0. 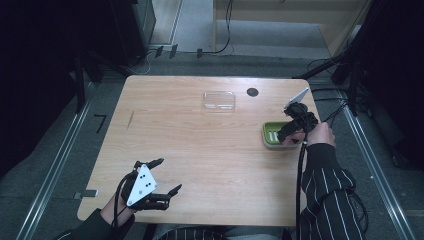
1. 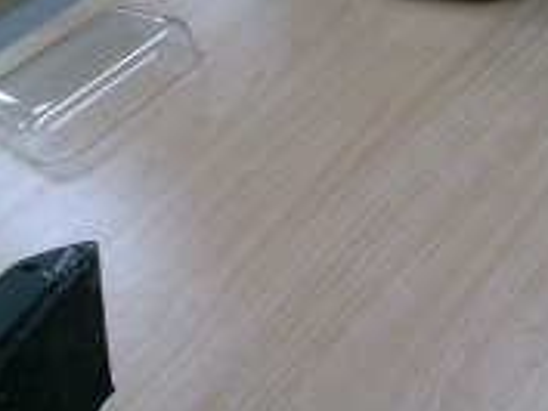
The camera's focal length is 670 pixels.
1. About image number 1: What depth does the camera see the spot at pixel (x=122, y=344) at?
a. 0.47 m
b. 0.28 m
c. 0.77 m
b
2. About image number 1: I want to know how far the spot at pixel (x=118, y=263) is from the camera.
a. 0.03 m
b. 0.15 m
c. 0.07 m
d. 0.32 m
d
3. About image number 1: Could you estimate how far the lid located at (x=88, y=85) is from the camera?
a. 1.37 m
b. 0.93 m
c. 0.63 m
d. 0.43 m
d
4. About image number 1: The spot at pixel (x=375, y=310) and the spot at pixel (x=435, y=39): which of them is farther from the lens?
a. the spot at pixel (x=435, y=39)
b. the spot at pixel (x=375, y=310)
a
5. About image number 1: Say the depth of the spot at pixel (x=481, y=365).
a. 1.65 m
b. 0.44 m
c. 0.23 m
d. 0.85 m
c
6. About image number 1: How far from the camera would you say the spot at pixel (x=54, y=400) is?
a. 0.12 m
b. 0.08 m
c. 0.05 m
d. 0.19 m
b
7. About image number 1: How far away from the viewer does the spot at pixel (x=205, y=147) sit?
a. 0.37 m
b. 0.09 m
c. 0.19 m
a
